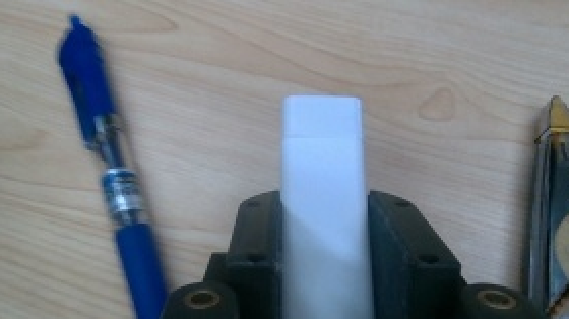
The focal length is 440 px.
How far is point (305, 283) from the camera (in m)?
0.090
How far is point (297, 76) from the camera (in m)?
0.161
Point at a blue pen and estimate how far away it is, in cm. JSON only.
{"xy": [82, 61], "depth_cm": 15.8}
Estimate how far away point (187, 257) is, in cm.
13.9
